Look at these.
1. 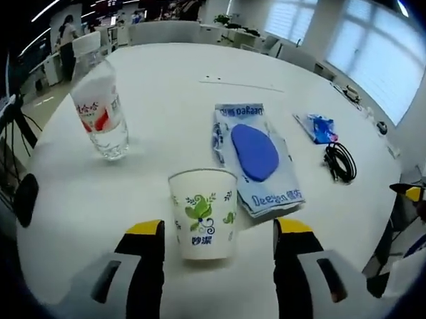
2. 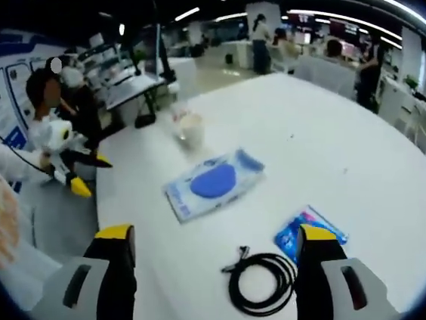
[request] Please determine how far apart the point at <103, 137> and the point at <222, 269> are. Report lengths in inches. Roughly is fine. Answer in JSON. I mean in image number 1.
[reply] {"result_in": 8}
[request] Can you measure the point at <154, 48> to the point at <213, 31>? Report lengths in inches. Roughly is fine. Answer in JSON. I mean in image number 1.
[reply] {"result_in": 99}
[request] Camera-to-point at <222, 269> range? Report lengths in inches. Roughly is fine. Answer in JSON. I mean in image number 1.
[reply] {"result_in": 5}
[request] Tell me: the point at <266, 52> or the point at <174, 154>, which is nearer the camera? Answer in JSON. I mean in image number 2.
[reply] {"result": "point at <174, 154>"}
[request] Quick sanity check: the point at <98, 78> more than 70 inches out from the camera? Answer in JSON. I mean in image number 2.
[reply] {"result": true}
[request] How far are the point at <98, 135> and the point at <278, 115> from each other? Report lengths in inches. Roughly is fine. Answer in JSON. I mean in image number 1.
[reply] {"result_in": 15}
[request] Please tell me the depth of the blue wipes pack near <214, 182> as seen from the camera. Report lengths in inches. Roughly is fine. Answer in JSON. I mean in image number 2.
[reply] {"result_in": 14}
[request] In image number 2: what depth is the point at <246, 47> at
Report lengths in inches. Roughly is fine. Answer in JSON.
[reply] {"result_in": 129}
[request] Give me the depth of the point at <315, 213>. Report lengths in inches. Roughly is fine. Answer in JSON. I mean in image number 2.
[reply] {"result_in": 11}
